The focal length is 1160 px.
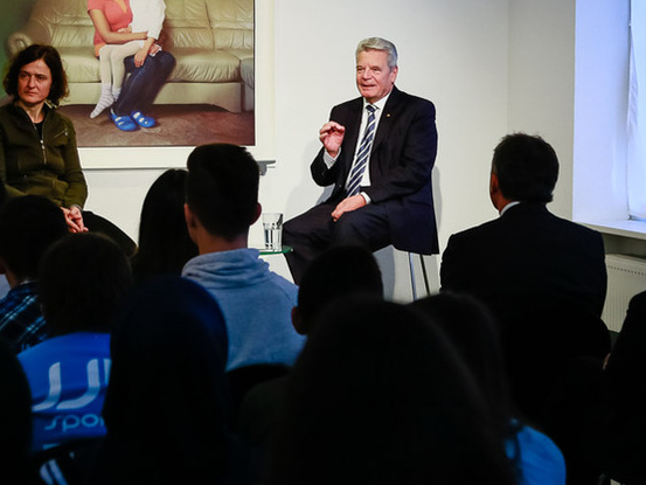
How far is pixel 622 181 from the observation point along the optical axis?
301 inches

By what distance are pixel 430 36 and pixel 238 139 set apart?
154 cm

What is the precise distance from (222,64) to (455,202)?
190 cm

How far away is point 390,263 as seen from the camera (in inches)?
313

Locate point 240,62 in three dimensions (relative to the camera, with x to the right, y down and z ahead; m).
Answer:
(-0.54, -1.18, 7.56)

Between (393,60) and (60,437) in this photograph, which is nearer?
(60,437)

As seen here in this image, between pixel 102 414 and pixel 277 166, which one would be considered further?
pixel 277 166

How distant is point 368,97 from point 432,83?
1197 millimetres

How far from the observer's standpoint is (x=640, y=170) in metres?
7.43

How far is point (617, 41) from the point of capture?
749cm

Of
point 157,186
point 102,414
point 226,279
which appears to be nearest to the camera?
point 102,414

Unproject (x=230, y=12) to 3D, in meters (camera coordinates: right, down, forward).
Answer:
(-0.60, -1.50, 7.51)

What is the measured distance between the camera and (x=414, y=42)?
26.0 ft

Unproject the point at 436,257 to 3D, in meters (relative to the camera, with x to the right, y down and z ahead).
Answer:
(0.80, 0.11, 8.12)

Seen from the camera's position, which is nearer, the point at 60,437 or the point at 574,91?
the point at 60,437

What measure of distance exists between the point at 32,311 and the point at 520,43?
5.69 m

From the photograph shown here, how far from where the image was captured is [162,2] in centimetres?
742

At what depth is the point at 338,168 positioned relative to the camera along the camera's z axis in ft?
23.1

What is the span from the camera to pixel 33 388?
89.0 inches

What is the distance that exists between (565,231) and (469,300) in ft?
6.72

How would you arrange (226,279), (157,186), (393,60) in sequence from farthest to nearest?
1. (393,60)
2. (157,186)
3. (226,279)

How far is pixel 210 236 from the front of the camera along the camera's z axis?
10.8 feet

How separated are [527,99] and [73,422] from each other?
6113 millimetres
